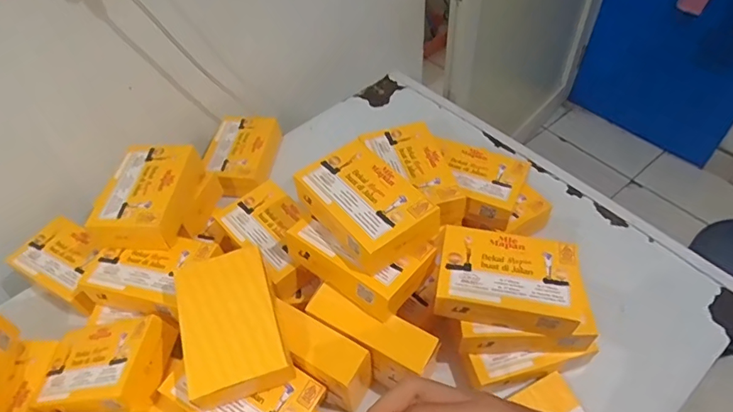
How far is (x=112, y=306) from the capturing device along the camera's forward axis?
683mm

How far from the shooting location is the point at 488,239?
59.5 cm

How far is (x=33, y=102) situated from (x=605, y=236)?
96.7 centimetres

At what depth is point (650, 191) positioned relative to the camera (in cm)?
199.3

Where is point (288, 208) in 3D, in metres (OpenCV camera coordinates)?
(-0.114, 0.004, 0.717)

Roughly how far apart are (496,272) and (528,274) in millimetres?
35

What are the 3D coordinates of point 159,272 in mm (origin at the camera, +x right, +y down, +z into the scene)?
(-275, 88, 656)

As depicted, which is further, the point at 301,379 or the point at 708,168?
the point at 708,168

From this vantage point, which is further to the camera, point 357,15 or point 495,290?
point 357,15

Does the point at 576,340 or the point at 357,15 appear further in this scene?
the point at 357,15

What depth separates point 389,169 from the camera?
61.0 cm

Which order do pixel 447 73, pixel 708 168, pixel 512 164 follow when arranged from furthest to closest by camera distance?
1. pixel 708 168
2. pixel 447 73
3. pixel 512 164

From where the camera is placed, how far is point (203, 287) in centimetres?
56.4

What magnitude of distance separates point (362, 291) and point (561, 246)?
242 mm

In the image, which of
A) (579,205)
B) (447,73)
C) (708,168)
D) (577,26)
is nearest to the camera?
(579,205)

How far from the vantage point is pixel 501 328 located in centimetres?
57.3

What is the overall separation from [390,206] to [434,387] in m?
0.27

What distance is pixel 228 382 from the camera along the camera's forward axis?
0.50 meters

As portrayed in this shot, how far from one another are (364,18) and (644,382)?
0.91m

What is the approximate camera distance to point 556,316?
0.53m

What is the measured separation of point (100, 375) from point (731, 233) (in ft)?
4.99

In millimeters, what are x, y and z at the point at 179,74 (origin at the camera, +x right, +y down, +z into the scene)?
(-336, -237, 885)

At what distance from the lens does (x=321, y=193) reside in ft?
1.94
